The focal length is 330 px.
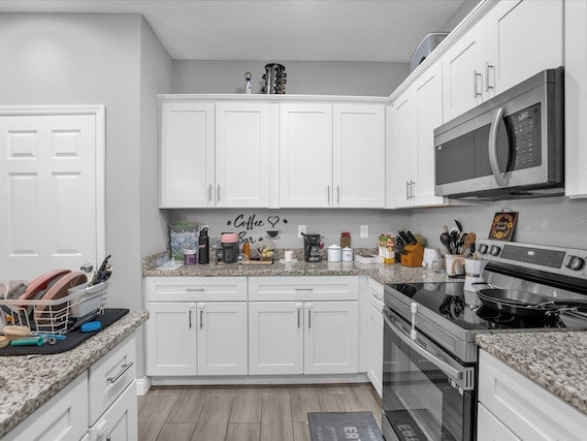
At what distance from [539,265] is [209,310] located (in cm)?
211

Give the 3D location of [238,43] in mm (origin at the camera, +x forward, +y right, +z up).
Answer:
(2921, -492, 1579)

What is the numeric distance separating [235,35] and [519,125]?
2.34 metres

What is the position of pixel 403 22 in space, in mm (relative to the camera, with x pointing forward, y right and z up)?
(2637, 877, 1578)

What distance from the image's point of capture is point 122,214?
2476 millimetres

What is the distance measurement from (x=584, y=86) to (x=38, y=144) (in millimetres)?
3219

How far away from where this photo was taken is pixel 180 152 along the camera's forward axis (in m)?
2.89

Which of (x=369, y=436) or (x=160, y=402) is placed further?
(x=160, y=402)

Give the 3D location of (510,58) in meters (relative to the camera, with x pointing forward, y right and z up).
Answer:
(1.50, 0.97, 0.73)

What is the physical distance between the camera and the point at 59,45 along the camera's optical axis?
2448 millimetres

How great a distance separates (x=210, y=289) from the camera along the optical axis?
8.40 feet

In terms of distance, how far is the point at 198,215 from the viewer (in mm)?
3202

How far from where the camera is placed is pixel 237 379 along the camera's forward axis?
2610 millimetres

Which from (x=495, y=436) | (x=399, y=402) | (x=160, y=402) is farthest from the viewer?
(x=160, y=402)

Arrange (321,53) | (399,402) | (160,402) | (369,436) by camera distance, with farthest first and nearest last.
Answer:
(321,53) > (160,402) > (369,436) > (399,402)

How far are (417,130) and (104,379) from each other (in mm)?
2388

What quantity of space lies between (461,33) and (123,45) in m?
2.34

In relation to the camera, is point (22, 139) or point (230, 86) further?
point (230, 86)

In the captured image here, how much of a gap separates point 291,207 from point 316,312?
95 centimetres

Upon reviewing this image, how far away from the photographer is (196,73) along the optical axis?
10.5ft

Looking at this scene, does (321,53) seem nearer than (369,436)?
No

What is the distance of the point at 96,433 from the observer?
96 centimetres

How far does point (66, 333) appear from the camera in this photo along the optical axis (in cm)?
100
